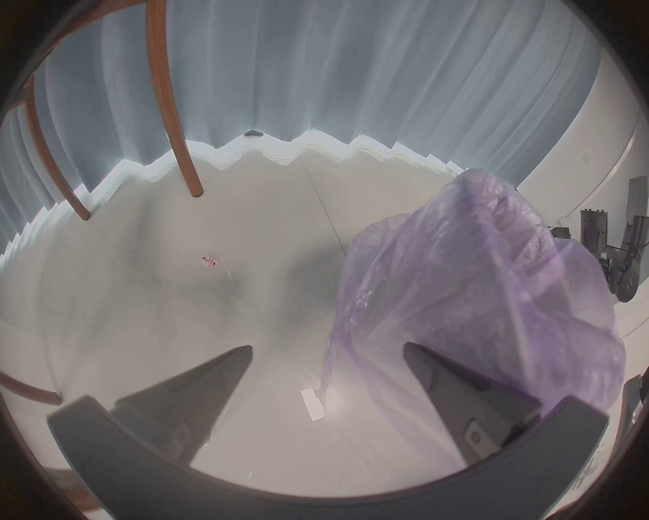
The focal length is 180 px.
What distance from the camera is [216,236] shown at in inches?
11.26

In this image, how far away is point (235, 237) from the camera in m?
0.294

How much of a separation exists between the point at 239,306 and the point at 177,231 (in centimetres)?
19.8

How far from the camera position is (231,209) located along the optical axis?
321 millimetres

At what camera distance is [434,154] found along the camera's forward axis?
67.8 centimetres

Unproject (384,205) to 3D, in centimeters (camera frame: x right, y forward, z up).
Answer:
(15.9, 43.9, 14.6)

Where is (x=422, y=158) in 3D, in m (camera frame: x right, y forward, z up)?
(0.479, 0.711, 0.499)

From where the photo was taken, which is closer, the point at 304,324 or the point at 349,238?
the point at 304,324

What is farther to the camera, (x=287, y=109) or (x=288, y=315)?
(x=287, y=109)

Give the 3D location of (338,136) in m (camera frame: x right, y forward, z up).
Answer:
(0.045, 0.483, 0.394)

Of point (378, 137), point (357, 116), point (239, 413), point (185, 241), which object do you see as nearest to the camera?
point (239, 413)

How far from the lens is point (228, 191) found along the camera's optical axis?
342 mm

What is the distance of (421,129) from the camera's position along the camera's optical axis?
558 millimetres

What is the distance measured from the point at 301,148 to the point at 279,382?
0.592 meters

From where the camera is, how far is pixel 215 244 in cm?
27.8

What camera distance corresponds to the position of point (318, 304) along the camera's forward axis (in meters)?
0.274

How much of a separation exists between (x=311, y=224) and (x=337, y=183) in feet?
0.545

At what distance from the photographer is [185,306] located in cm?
21.9

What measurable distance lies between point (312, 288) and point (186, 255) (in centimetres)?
22.7

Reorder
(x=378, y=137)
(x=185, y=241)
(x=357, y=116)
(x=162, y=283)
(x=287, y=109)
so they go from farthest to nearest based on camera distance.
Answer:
(x=378, y=137) > (x=357, y=116) > (x=287, y=109) > (x=185, y=241) > (x=162, y=283)

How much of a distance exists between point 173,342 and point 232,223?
22.7 centimetres

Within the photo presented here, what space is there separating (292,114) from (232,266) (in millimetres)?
399

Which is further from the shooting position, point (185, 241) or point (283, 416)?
point (185, 241)
